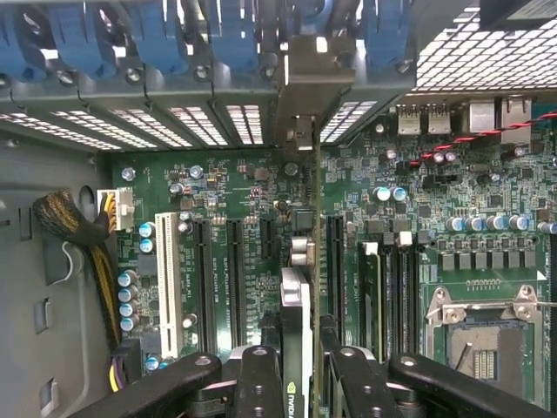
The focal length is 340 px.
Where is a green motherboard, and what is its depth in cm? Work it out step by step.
Pixel: (457, 296)
Edge pixels: (117, 239), (550, 267)
Apparent size = √((550 - 117)² + (267 - 239)²) = 434 px
Actual size ≈ 27.6 cm
Depth = focal length · actual size / apparent size = 340 · 27.6 / 434 = 21.6 cm
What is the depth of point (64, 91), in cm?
10.2
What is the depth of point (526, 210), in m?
0.22
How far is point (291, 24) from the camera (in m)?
0.10
